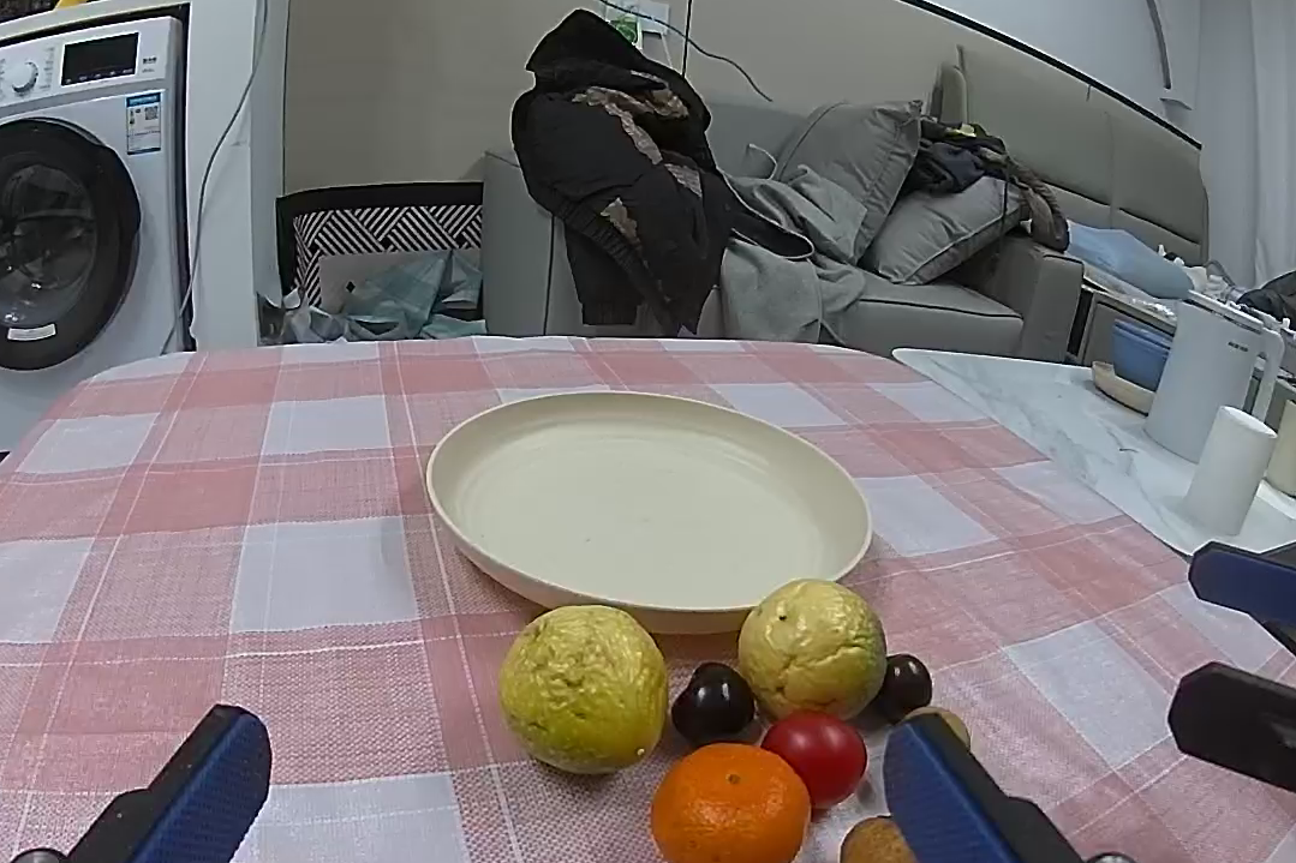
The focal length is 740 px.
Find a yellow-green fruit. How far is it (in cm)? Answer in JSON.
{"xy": [585, 681], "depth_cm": 19.0}
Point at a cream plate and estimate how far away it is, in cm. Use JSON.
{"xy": [679, 513], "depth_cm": 34.8}
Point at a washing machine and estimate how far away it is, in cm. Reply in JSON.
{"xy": [45, 150], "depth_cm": 94.4}
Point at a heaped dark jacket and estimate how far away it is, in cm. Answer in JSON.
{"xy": [611, 133], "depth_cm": 107.9}
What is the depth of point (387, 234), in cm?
173.8
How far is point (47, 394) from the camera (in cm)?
116.0
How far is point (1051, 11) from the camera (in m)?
1.79
